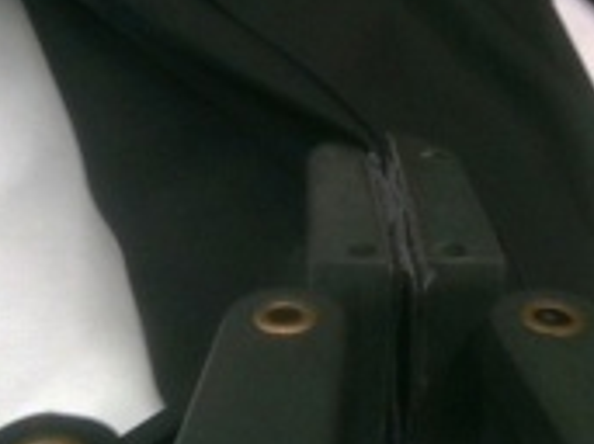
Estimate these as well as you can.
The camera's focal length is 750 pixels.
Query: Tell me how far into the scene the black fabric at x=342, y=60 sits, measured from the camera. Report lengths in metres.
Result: 0.17 metres or so.
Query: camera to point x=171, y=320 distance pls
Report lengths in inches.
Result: 5 inches from the camera.
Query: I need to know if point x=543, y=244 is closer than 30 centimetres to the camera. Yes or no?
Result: yes
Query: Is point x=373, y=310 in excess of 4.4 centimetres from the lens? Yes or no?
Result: yes
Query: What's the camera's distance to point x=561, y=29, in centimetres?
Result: 20 centimetres from the camera.
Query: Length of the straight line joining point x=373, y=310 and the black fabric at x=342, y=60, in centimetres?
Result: Close to 10 centimetres.
